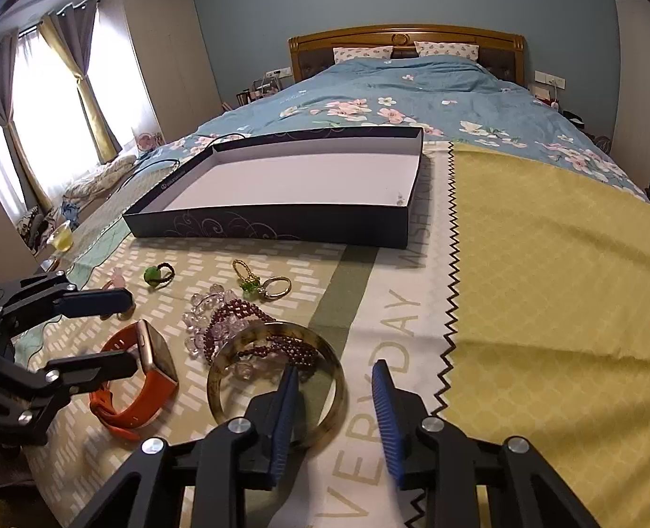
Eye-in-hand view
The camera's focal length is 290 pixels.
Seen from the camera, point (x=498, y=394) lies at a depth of 10.1 cm.
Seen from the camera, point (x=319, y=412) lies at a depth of 11.5 cm.
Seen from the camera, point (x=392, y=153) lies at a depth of 31.5 cm.
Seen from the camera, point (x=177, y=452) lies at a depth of 6.3 cm.
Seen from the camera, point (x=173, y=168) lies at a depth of 46.1 cm.
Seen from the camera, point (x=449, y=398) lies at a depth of 10.7 cm.
